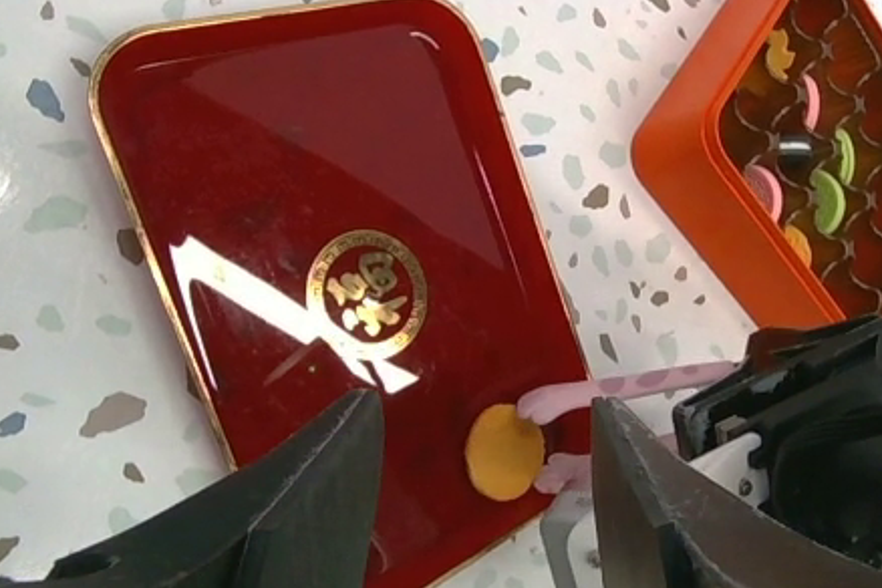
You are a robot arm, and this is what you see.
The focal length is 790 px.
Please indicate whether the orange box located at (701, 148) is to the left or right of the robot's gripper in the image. right
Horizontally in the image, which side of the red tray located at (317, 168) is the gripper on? right
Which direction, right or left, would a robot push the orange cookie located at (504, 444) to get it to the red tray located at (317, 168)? left
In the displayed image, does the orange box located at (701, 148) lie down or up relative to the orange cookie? up
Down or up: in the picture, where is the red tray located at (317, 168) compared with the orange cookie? up
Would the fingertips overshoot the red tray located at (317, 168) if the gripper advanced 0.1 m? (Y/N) N
